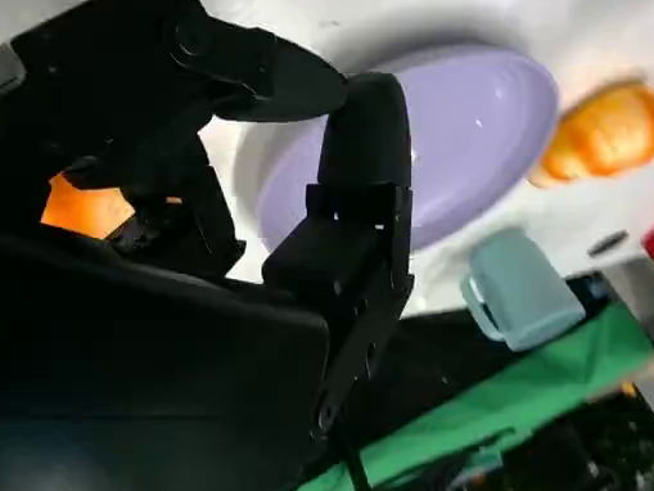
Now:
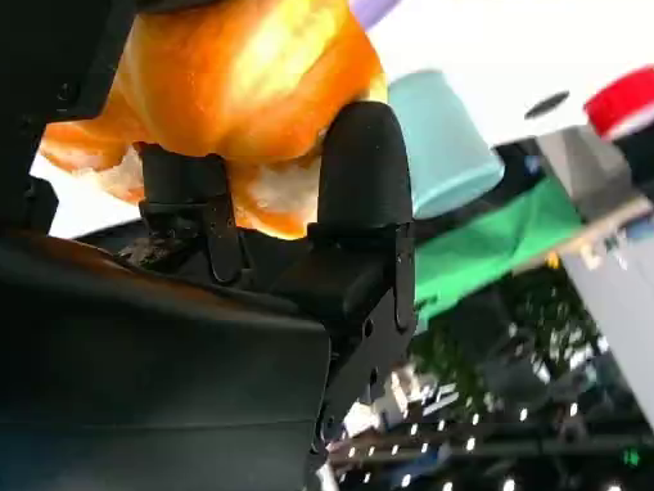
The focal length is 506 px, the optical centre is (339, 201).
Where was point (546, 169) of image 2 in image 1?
[612, 296]
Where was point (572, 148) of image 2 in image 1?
[632, 270]
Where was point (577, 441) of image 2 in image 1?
out of view
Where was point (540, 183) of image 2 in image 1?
[607, 308]
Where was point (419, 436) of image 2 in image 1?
out of view
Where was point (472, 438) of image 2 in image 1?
out of view
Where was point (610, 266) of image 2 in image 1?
out of view
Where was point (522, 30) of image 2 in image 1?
[584, 194]
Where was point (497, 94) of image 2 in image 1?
[565, 240]
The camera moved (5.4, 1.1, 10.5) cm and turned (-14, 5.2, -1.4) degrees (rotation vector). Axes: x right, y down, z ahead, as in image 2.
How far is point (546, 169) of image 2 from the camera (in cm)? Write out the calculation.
Same point in image 1: (612, 296)
Lens distortion: small
Without the rotation = (612, 296) rotated by (14, -5.2, 1.4) degrees = (551, 176)
Parallax in y = 176 - 169 = 7 px, too small to triangulate
Estimated depth: about 107.9 cm
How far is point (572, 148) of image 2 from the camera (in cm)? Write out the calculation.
Same point in image 1: (632, 270)
Lens distortion: small
Without the rotation = (632, 270) rotated by (14, -5.2, 1.4) degrees = (572, 152)
Parallax in y = 152 - 148 = 4 px, too small to triangulate
Estimated depth: about 193.5 cm
